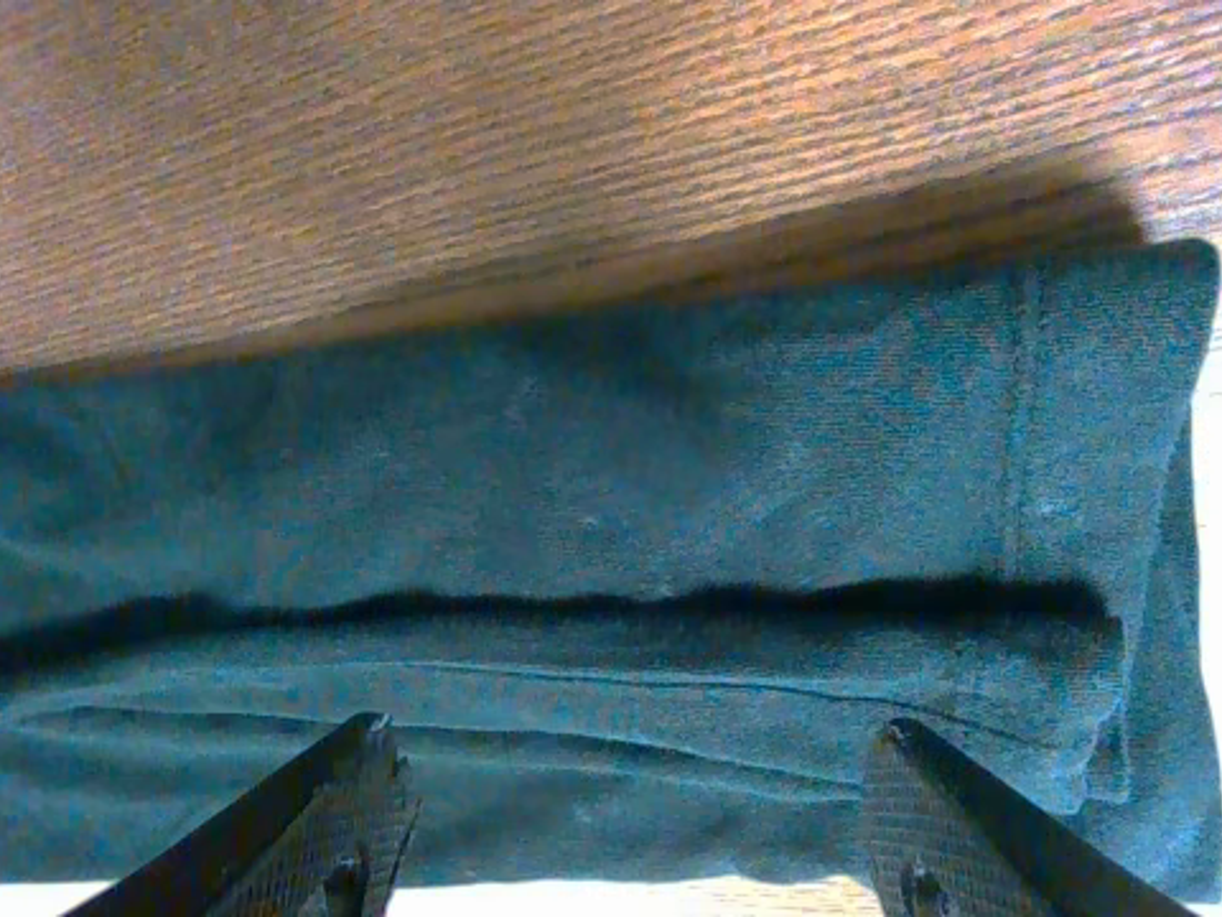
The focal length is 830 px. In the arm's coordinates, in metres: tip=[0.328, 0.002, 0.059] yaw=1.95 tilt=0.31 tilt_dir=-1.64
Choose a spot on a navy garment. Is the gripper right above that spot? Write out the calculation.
Navy garment: at (653, 543)
Going straight down, the gripper lands at: (720, 565)
Error right in the picture ≈ -0.012 m
Error up in the picture ≈ 0.002 m
Picture right, in the arm's axes = (cos(yaw), sin(yaw)) = (cos(1.95), sin(1.95)) = (-0.370, 0.929)
Picture up, in the arm's axes = (-sin(yaw), cos(yaw)) = (-0.929, -0.370)
Move = error right × picture right + error up × picture up = -0.012 × (-0.370, 0.929) + 0.002 × (-0.929, -0.370) = (0.003, -0.012) m
Target = tip + move = (0.328, 0.002) + (0.003, -0.012) = (0.331, -0.010) m
Distance to move = √(0.003² + (-0.012)²) = 0.012 m
Lined up (within 0.02 m)? 0.012 < 0.02, so yes
